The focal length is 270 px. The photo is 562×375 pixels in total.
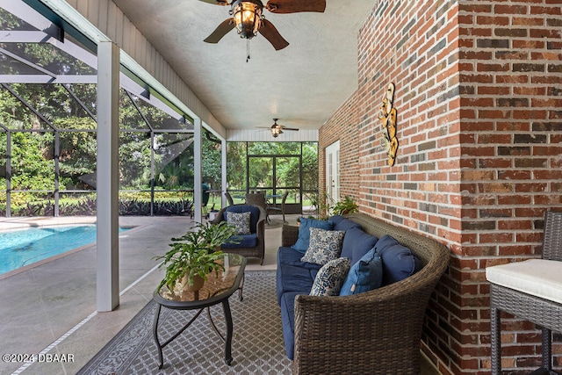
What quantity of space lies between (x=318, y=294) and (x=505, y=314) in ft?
3.35

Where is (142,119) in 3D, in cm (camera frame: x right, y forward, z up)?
(-454, 881, 222)

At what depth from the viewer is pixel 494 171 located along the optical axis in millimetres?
1487

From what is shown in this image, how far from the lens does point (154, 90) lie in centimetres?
459

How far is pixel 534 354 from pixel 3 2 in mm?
5214

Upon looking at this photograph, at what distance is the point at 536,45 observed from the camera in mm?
1509

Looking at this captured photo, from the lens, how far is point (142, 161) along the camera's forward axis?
9.67 metres

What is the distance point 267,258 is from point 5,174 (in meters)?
9.46

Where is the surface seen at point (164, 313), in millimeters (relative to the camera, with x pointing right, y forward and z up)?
(-1084, 2500, -1169)

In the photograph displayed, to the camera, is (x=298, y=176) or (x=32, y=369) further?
(x=298, y=176)

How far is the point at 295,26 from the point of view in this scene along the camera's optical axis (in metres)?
2.98

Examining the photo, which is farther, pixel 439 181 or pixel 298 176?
pixel 298 176

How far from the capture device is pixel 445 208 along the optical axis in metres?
1.59

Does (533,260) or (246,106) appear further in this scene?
(246,106)

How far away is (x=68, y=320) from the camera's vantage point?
2.33 metres

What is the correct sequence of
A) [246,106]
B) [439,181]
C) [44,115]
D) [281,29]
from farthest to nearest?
[44,115] > [246,106] > [281,29] > [439,181]

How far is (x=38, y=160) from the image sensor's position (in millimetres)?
8617

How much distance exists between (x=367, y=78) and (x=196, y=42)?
6.97 feet

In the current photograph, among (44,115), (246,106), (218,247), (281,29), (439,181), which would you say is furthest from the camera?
(44,115)

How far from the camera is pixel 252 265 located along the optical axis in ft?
12.8

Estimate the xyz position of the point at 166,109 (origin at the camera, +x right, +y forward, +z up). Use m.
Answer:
(-3.13, 7.34, 2.14)

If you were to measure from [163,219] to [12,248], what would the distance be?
3756 millimetres

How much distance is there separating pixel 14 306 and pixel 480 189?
4.01 m
